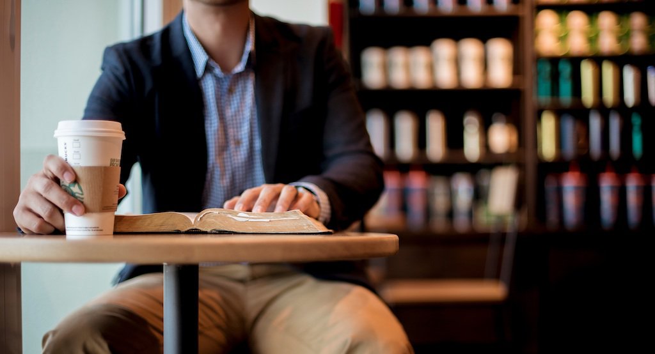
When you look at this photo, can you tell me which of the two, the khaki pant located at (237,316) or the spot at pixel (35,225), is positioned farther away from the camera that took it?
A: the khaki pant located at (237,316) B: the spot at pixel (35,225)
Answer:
A
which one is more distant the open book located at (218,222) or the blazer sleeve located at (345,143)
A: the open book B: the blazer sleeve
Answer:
B
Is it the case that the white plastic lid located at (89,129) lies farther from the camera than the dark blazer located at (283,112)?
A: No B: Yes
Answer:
A
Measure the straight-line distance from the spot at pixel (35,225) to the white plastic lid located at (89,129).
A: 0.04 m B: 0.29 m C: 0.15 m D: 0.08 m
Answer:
C
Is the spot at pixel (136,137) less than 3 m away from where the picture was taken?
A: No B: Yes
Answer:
B
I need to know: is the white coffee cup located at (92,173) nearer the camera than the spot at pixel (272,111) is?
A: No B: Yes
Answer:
B
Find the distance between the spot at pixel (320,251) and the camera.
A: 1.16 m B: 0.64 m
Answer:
A
